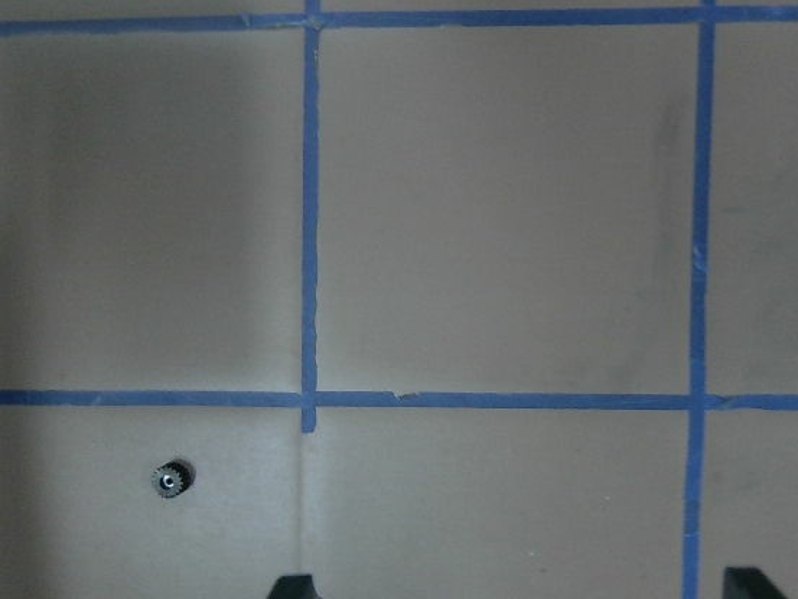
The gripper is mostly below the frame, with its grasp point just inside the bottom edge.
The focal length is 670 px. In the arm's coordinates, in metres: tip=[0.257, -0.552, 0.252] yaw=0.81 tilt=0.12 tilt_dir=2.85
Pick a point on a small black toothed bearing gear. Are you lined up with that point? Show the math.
Small black toothed bearing gear: pixel (171, 478)
Spot straight below the gripper: (508, 441)
Offset right in the picture ≈ -0.218 m
Offset up in the picture ≈ -0.022 m
Picture right, in the arm's axes = (cos(yaw), sin(yaw)) = (cos(0.81), sin(0.81)) = (0.689, 0.724)
Picture up, in the arm's axes = (-sin(yaw), cos(yaw)) = (-0.724, 0.689)
Move = offset right · picture right + offset up · picture up = -0.218 · (0.689, 0.724) + (-0.022) · (-0.724, 0.689) = (-0.134, -0.173) m
Goal = tip + move = (0.257, -0.552) + (-0.134, -0.173) = (0.123, -0.725) m
Distance to move = √((-0.134)² + (-0.173)²) = 0.219 m
Lined up (within 0.02 m)? 0.219 ≥ 0.02, so no
